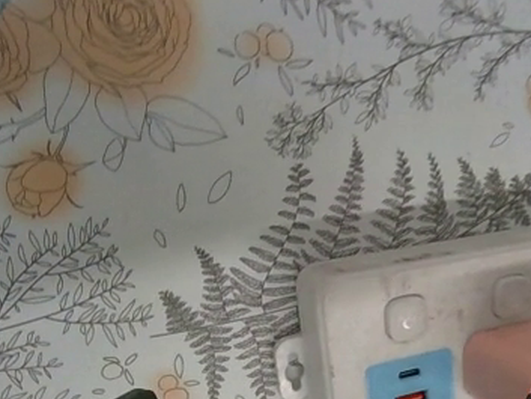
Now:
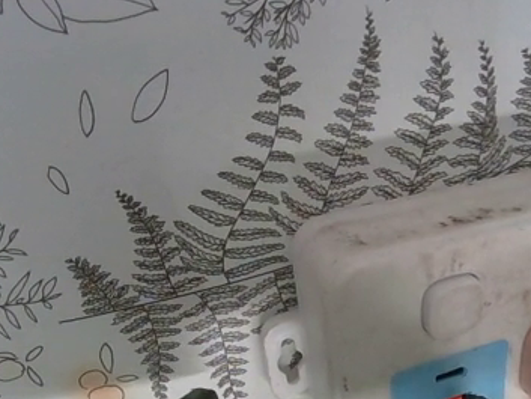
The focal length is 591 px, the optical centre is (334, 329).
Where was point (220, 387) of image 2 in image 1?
[256, 395]
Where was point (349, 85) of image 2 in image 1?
[344, 181]
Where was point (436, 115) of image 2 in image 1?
[403, 200]
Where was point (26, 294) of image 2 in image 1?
[131, 315]
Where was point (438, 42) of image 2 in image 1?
[400, 154]
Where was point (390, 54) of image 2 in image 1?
[369, 162]
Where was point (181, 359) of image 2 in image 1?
[230, 370]
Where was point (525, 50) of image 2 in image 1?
[460, 158]
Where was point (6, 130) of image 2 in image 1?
[133, 207]
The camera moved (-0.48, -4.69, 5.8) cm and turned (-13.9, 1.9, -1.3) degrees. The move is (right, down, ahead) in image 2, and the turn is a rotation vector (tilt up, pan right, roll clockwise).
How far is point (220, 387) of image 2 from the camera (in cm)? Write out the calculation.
Same point in image 1: (256, 395)
Lens distortion: small
Without the rotation = (256, 395) rotated by (13.9, -1.9, 1.3) degrees = (236, 249)
Shift in y = 249 − 387 = -138 px
Pixels from centre = 249 − 329 = -80 px
Depth = (focal length × move down − pixels from centre × move ahead) / shift = (591 × (-4.69) − (-80) × 5.8) / (-138) = (-2771.79 − (-464)) / (-138) = -2307.79 / (-138) = 16.7 cm
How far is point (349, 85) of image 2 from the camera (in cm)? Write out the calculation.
Same point in image 1: (344, 181)
Lens distortion: small
Without the rotation = (344, 181) rotated by (13.9, -1.9, 1.3) degrees = (330, 15)
Shift in y = 15 − 85 = -70 px
Pixels from centre = 15 − 329 = -314 px
Depth = (focal length × move down − pixels from centre × move ahead) / shift = (591 × (-4.69) − (-314) × 5.8) / (-70) = (-2771.79 − (-1821.2)) / (-70) = -950.59 / (-70) = 13.6 cm
